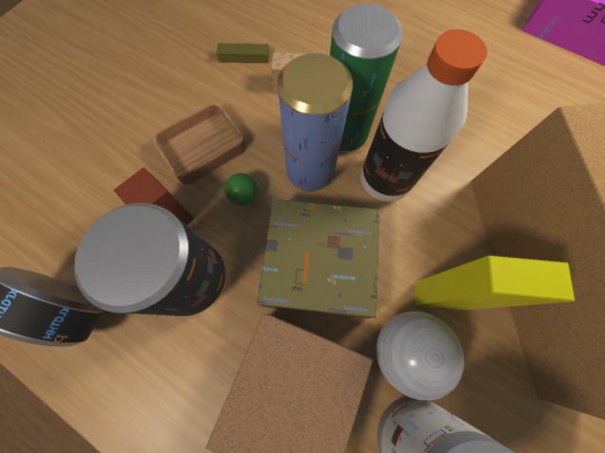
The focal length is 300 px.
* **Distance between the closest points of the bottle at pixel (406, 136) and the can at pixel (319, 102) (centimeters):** 2.9
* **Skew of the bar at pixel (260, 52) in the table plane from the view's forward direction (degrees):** 89
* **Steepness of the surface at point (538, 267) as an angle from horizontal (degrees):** 0
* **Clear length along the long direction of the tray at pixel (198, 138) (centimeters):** 7.9
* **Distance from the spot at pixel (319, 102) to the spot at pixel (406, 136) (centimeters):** 6.9
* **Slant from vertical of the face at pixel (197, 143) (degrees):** 90
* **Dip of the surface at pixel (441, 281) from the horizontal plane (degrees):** 90
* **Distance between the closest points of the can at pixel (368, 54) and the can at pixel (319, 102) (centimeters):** 1.0
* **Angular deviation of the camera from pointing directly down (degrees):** 18
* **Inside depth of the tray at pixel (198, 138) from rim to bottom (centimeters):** 1.6
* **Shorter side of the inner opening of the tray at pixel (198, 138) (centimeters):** 6.0
